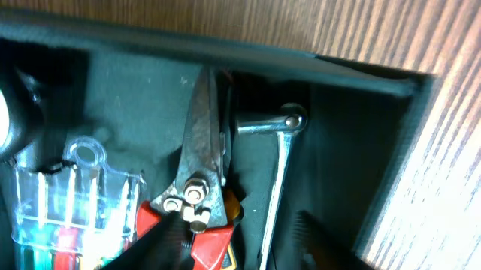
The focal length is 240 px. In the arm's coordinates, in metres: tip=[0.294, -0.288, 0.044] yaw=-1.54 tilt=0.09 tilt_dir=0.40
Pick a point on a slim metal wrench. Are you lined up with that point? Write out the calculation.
Slim metal wrench: at (279, 180)
Spot straight below the gripper: (241, 163)
Gap right in the image ≈ 0.023 m
Gap up in the image ≈ -0.010 m
Image right, in the arm's axes = (cos(yaw), sin(yaw)) = (cos(-1.54), sin(-1.54)) = (0.031, -1.000)
Image up, in the arm's axes = (-sin(yaw), cos(yaw)) = (1.000, 0.031)
Move = gap right × image right + gap up × image up = 0.023 × (0.031, -1.000) + (-0.010) × (1.000, 0.031) = (-0.009, -0.023) m
New position = tip + move = (0.294, -0.288) + (-0.009, -0.023) = (0.285, -0.311) m
Length of the move = √((-0.009)² + (-0.023)²) = 0.025 m
Lined up (within 0.02 m)? 0.025 ≥ 0.02, so no
